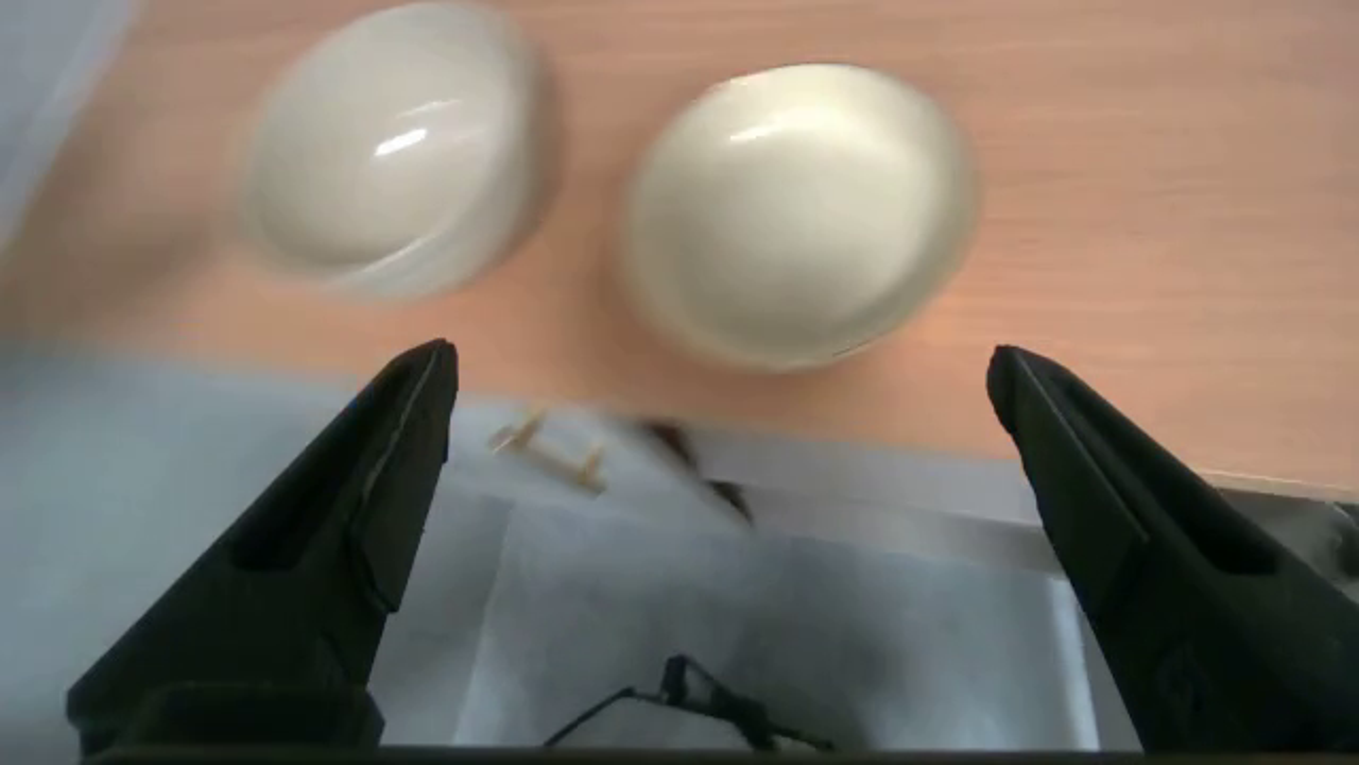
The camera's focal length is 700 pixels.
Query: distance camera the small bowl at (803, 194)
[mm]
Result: Depth: 329 mm.
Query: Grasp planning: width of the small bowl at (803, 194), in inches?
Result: 6.4 in wide.
